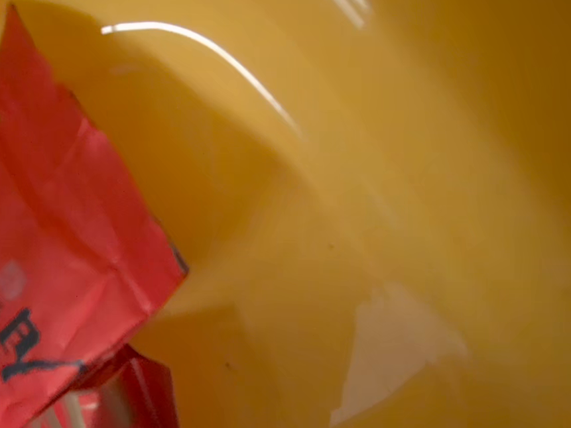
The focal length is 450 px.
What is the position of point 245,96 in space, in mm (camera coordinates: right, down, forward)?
(-8, -20, 86)

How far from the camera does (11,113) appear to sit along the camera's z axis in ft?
0.230

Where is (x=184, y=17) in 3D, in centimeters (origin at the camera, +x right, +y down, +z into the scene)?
(-1.8, -3.2, 8.1)

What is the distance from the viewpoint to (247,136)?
0.292ft

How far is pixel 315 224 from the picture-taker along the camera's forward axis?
0.097 m

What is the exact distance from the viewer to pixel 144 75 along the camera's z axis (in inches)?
3.34

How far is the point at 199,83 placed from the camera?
8.6cm

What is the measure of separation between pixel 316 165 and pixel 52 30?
55 mm

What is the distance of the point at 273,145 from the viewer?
90 millimetres

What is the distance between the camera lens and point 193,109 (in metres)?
0.087

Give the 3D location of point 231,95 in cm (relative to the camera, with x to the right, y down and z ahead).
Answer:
(-1.1, -2.0, 8.6)

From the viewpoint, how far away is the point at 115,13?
0.263ft

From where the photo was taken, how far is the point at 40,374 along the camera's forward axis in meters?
0.068
